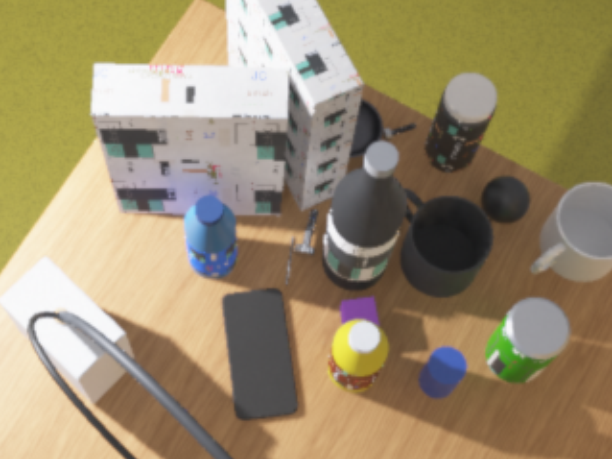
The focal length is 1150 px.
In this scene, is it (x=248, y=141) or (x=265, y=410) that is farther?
(x=265, y=410)

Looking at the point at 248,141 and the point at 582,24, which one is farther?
the point at 582,24

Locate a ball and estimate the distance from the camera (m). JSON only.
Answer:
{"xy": [505, 200], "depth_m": 1.333}

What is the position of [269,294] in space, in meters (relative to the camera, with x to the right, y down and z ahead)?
(-0.042, 0.075, 1.328)

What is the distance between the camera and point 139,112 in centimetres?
111.4

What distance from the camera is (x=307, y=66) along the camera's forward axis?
44.16 inches

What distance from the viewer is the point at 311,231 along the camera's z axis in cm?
134.9

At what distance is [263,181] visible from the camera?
1271 millimetres

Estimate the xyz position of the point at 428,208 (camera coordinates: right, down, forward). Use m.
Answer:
(0.138, -0.024, 1.309)

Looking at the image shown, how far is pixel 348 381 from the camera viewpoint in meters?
1.257

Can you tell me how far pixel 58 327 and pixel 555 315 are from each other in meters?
0.515

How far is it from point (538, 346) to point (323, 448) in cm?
26.1

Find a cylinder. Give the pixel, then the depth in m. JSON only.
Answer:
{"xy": [442, 371], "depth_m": 1.240}

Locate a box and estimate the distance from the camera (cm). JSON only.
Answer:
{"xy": [309, 58], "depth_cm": 112.5}

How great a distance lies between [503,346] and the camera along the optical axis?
1.238 m

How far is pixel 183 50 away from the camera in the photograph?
144.1cm

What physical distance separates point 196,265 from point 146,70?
0.885 ft

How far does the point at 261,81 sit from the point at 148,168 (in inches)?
7.14

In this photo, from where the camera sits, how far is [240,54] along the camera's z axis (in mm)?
1320

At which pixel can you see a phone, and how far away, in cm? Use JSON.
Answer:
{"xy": [259, 354], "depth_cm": 130.3}
